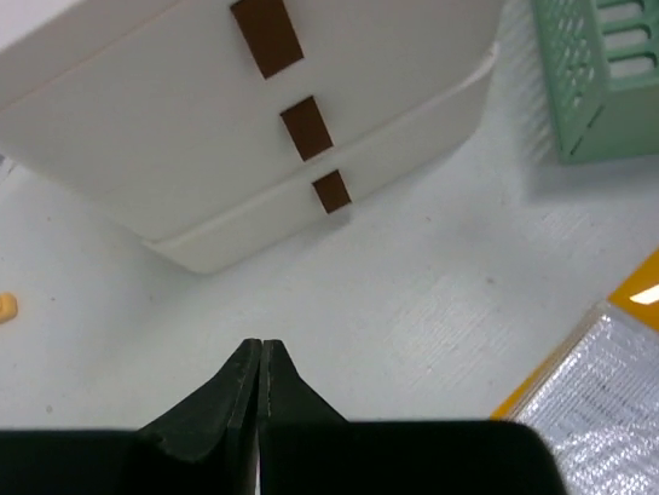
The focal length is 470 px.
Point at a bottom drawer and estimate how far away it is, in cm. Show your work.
Position in the image: (396, 148)
Edges: (178, 262), (486, 90)
Size in pixels = sqrt((486 - 178)^2 + (262 - 90)^2) = 353 px
Actual size ≈ 24.3 cm
Distance from the camera = focal length * actual size / size in pixels = 470 * 24.3 / 353 = 32.4 cm
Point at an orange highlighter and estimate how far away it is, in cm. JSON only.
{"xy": [1, 308], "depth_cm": 42.9}
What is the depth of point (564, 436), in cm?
29.7
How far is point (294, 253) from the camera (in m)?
0.377
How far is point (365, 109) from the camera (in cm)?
27.3
